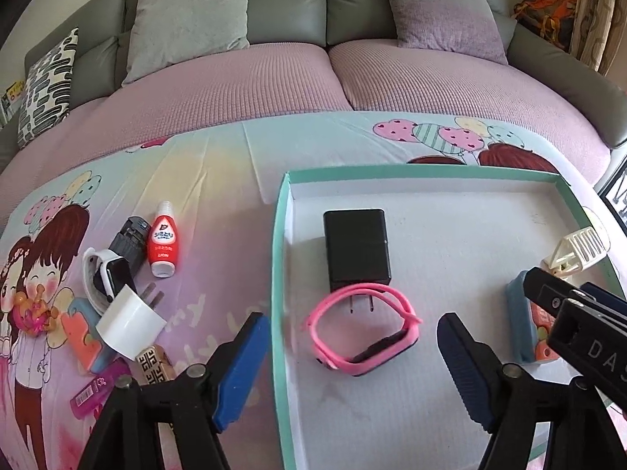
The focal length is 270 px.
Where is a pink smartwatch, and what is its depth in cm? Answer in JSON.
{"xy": [388, 347], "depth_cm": 14.2}
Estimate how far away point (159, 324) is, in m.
0.153
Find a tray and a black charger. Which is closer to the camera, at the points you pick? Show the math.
Tray: pixel (391, 439), depth ~ 12.9 cm
Black charger: pixel (356, 234), depth ~ 17.3 cm
Depths: 12.9 < 17.3
Answer: tray
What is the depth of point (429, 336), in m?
0.166
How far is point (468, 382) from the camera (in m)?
0.078
